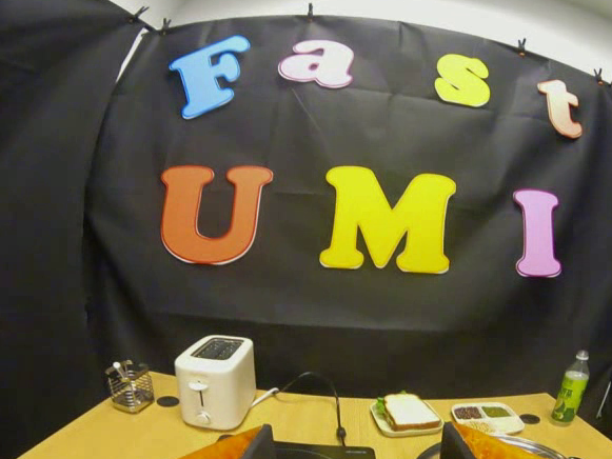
**Which one is more in the foreground, the point at [432, 420] or the point at [586, 160]?**
The point at [432, 420], I think.

**Out of the point at [287, 292] and the point at [150, 430], which one is the farther away?**
I'd go with the point at [287, 292].

**Which is the more faraway one, the point at [156, 142] or the point at [160, 403]?**
The point at [156, 142] lies farther out.

**The point at [197, 261] is how far from the camera? Measure in millimeters.**
The camera is 857 mm from the point at [197, 261].

**How far from the point at [586, 160] is the point at [160, 403]? Measure in millimeters.**
Estimated: 1392 mm.

**For the log: distance between the point at [432, 420] and the point at [156, 142]? Measure in millimeters.**
Roughly 1054 mm.

